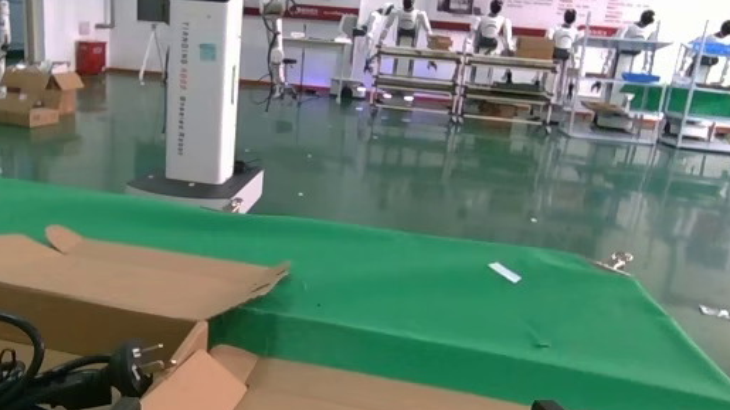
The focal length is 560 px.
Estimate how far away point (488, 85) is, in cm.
576.1
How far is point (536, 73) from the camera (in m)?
5.71
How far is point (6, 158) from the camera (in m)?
3.76
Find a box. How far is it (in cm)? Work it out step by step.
Pixel: (532, 47)
Edge pixels: (516, 46), (554, 49)
Apparent span = √((554 − 516)² + (49 − 46)²) = 38 px
Physical span ≈ 37.0 cm
Distance = focal length × physical span ÷ apparent span = 560 × 37.0 ÷ 38 = 545.3 cm
